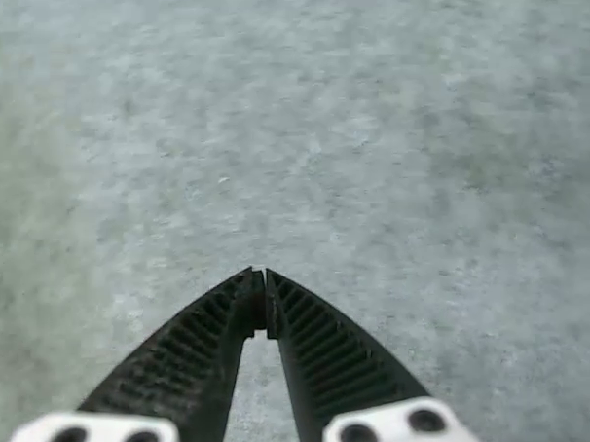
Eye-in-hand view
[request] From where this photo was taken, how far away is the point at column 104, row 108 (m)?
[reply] Approximately 0.250 meters.
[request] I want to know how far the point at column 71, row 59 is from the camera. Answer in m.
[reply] Looks like 0.250 meters.
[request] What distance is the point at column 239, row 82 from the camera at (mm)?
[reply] The depth is 238 millimeters.
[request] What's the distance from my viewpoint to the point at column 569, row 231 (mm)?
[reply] Depth: 222 millimeters.
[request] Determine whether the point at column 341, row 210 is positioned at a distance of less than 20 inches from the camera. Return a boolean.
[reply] true
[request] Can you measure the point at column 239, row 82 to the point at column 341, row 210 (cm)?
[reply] They're about 8.8 centimeters apart.
